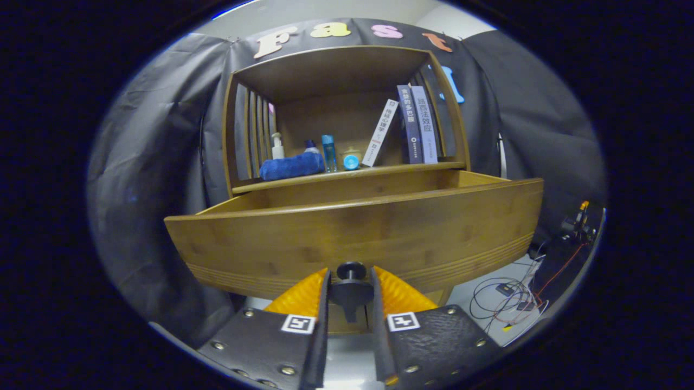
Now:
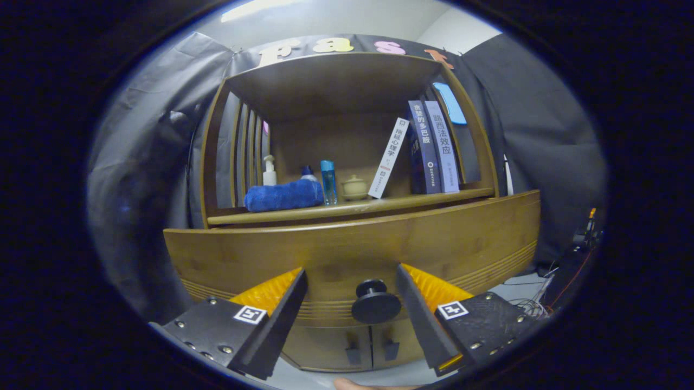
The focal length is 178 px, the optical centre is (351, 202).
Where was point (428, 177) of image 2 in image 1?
[411, 150]
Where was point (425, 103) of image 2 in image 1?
[411, 88]
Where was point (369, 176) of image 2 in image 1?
[364, 148]
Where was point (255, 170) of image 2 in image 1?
[265, 146]
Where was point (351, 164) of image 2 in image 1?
[349, 137]
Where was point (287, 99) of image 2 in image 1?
[289, 84]
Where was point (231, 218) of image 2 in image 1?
[251, 187]
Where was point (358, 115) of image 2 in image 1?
[354, 94]
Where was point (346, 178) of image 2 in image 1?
[344, 149]
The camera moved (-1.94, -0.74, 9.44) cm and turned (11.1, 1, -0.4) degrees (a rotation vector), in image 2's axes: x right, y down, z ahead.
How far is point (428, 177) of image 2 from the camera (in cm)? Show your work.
Match in image 1: (411, 150)
Lens distortion: too large to triangulate
Estimated depth ≈ 36.8 cm
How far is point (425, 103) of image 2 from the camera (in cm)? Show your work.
Match in image 1: (411, 88)
Lens distortion: too large to triangulate
Estimated depth ≈ 33.7 cm
